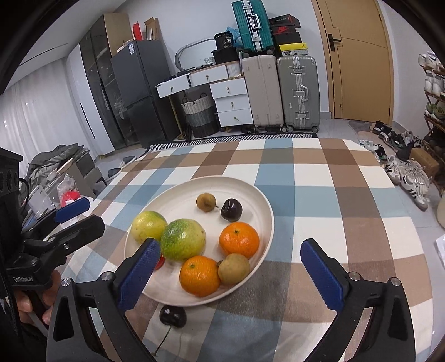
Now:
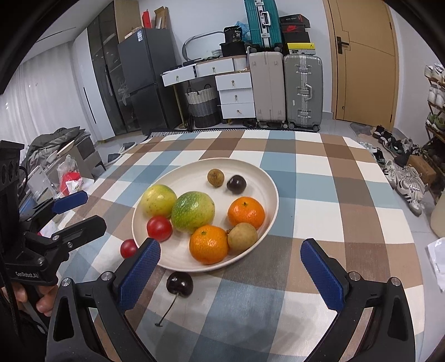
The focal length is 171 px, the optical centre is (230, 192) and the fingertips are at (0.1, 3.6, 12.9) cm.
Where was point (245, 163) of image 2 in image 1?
[238, 181]
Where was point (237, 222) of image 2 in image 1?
[228, 253]
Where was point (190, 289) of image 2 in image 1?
[183, 321]
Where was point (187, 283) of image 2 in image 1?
[180, 315]
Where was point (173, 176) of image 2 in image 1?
[163, 200]
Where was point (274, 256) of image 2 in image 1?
[271, 284]
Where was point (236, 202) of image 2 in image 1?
[226, 230]
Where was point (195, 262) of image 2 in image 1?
[187, 294]
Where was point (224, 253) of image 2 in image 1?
[215, 287]
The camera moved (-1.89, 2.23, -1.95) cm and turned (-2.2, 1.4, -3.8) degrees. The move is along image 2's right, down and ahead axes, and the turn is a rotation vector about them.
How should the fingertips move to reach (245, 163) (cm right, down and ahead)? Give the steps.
In image 1: (238, 181)
Lens distortion: small
Without the rotation = (238, 181) rotated by (2.2, -1.4, 3.8) degrees = (235, 175)
Parallax in y = 175 − 163 = 12 px
Pixels from centre = 175 − 192 = -17 px
Depth = (focal length × move down − pixels from centre × move ahead) / parallax = (171 × 2.23 − (-17) × (-1.95)) / 12 = (381.33 − 33.15) / 12 = 348.18 / 12 = 29.0 cm
Right of the camera = (x − centre x) × depth / focal length = (245 − 230) × 29.0 / 171 = 2.5 cm
Down from the camera = (y − centre y) × depth / focal length = (163 − 192) × 29.0 / 171 = -4.9 cm
Offset = (right, down, depth) − fingertips = (2.5, -4.9, 29.0) − (0.1, 3.6, 12.9) = (2.4, -8.5, 16.1) cm
Is that point where the fingertips would close? no
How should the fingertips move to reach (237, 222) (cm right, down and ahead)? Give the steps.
In image 1: (228, 253)
Lens distortion: small
Without the rotation = (228, 253) rotated by (2.2, -1.4, 3.8) degrees = (220, 245)
Parallax in y = 245 − 222 = 23 px
Pixels from centre = 245 − 192 = 53 px
Depth = (focal length × move down − pixels from centre × move ahead) / parallax = (171 × 2.23 − 53 × (-1.95)) / 23 = (381.33 − (-103.35)) / 23 = 484.68 / 23 = 21.1 cm
Right of the camera = (x − centre x) × depth / focal length = (237 − 230) × 21.1 / 171 = 0.9 cm
Down from the camera = (y − centre y) × depth / focal length = (222 − 192) × 21.1 / 171 = 3.7 cm
Offset = (right, down, depth) − fingertips = (0.9, 3.7, 21.1) − (0.1, 3.6, 12.9) = (0.8, 0.1, 8.2) cm
Is that point where the fingertips would close? no
